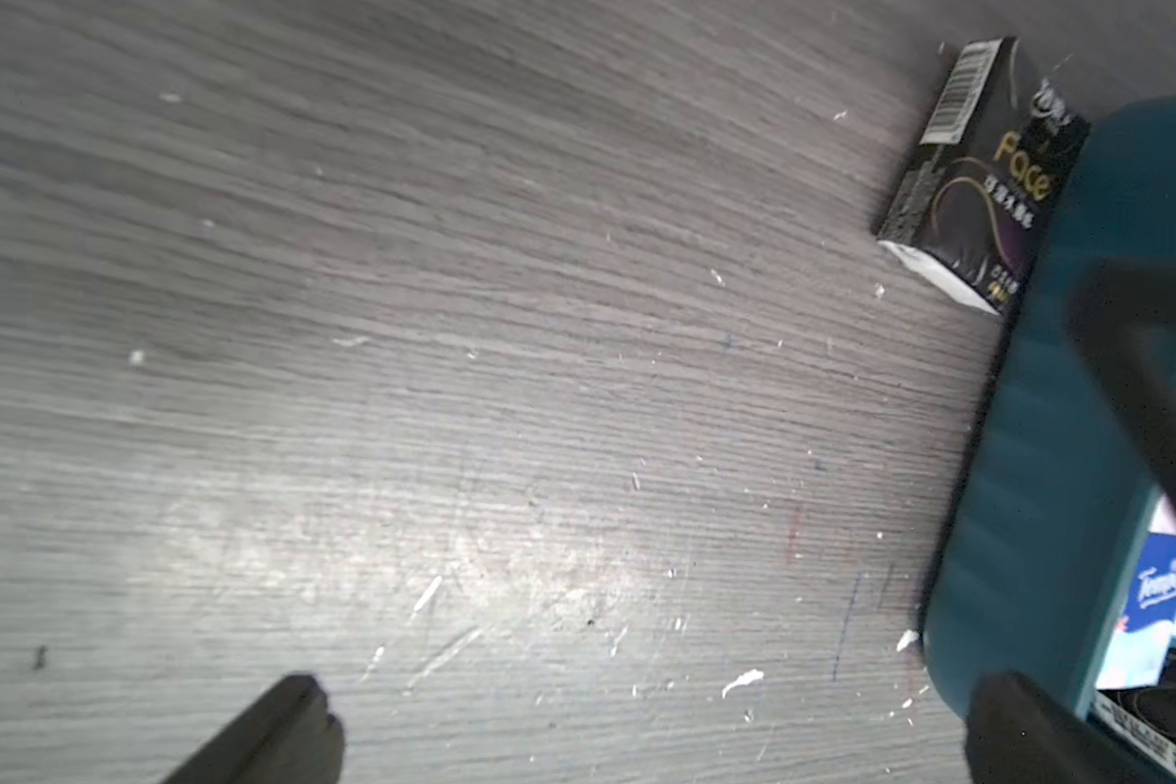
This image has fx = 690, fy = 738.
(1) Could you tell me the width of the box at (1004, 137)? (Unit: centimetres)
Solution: 4.7 centimeters
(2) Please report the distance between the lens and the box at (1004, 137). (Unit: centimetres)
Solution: 19.7 centimeters
